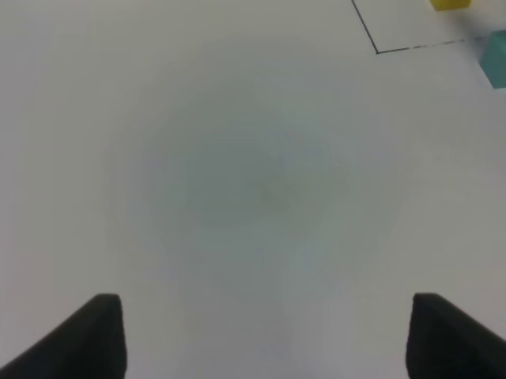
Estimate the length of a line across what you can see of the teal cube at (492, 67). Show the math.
Physical span ≈ 5.3 cm
Endpoints: (492, 33), (492, 86)
Apparent span = 86 - 33 = 53 px
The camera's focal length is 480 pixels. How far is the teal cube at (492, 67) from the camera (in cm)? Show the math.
Depth = focal length · physical span / apparent span = 480 · 5.3 / 53 = 48.0 cm
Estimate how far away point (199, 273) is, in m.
0.37
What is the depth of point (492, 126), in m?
0.46
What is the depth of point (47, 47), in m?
0.52
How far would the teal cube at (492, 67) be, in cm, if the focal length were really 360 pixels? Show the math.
Depth = focal length · physical span / apparent span = 360 · 5.3 / 53 = 36.0 cm
